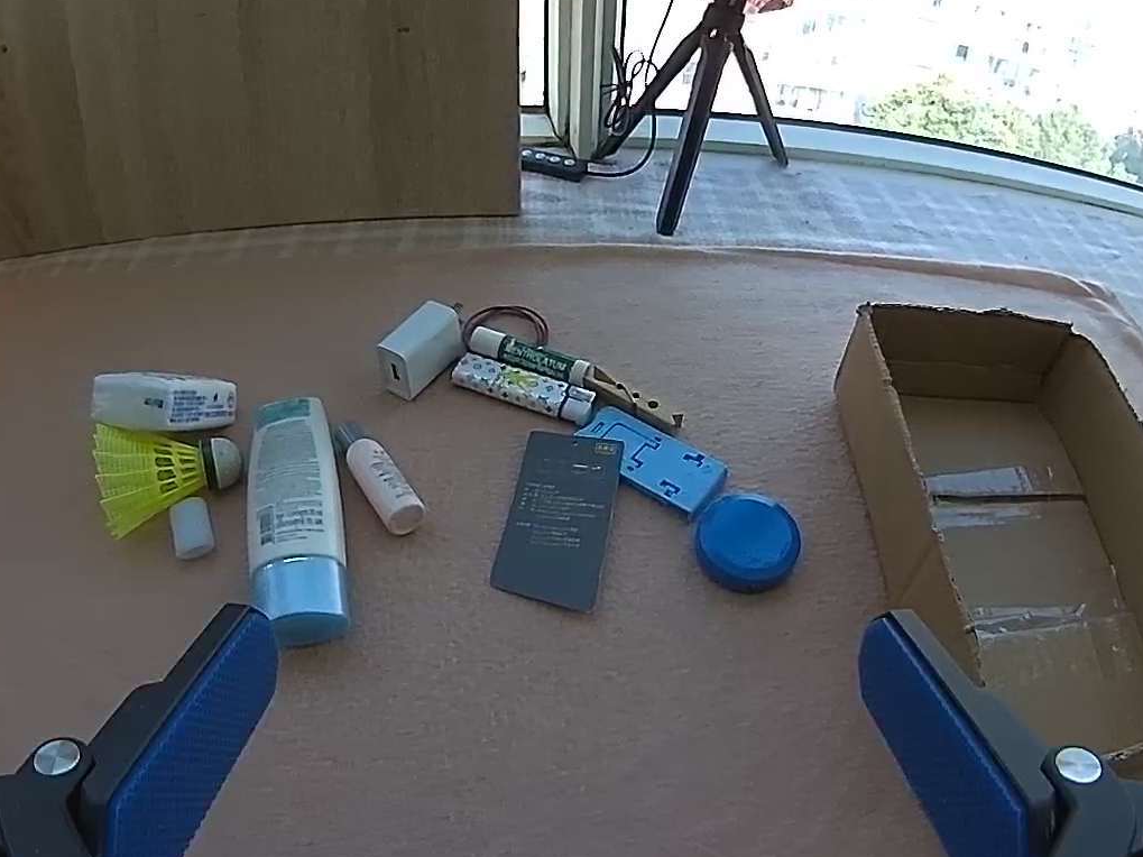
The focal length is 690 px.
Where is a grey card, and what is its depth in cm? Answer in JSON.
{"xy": [560, 521], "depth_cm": 33.0}
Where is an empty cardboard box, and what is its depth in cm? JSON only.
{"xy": [1045, 509], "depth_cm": 33.0}
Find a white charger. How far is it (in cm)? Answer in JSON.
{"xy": [420, 349], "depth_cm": 37.3}
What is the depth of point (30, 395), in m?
0.389
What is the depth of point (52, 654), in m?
0.264
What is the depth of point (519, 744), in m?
0.257
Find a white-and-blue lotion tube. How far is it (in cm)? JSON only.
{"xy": [296, 509], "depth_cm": 30.1}
